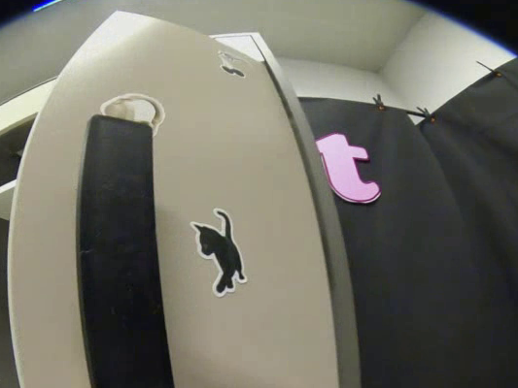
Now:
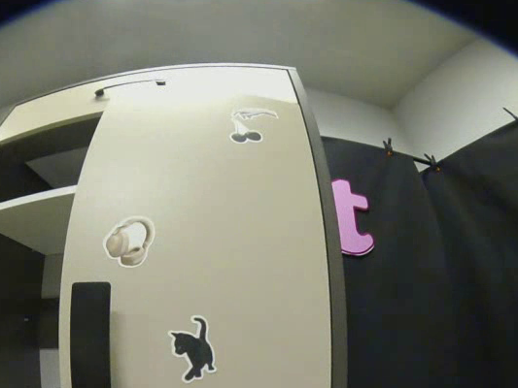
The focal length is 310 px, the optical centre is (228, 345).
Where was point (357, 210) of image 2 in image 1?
[357, 160]
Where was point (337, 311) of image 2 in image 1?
[332, 229]
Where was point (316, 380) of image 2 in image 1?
[320, 300]
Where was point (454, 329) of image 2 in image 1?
[474, 272]
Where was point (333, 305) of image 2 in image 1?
[327, 223]
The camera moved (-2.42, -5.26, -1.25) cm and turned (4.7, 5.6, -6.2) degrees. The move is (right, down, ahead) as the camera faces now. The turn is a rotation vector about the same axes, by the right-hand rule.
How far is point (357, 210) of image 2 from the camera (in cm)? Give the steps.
In image 1: (357, 160)
Lens distortion: too large to triangulate
Depth ~ 81.3 cm
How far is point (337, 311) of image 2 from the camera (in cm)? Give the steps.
In image 1: (332, 229)
Lens distortion: too large to triangulate
Depth ~ 28.5 cm
